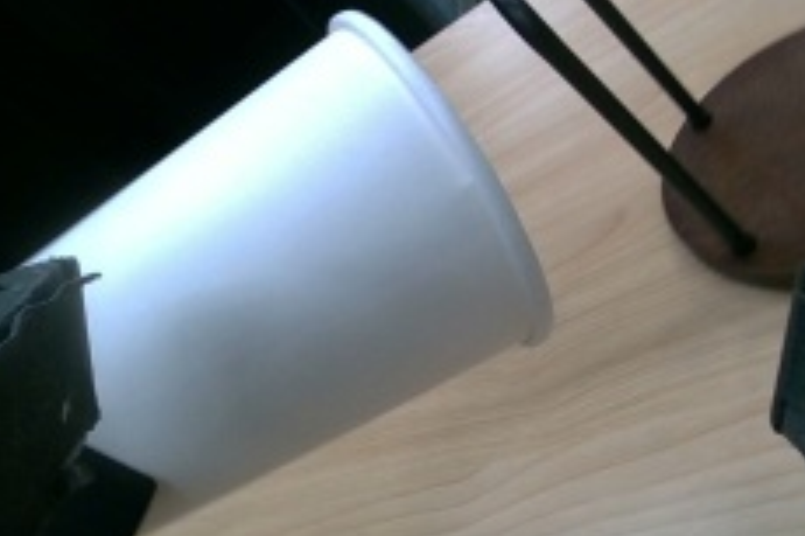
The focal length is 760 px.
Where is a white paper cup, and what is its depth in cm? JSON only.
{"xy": [313, 257], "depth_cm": 12.1}
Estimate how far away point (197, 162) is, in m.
0.132
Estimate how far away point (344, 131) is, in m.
0.123
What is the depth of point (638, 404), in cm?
24.9
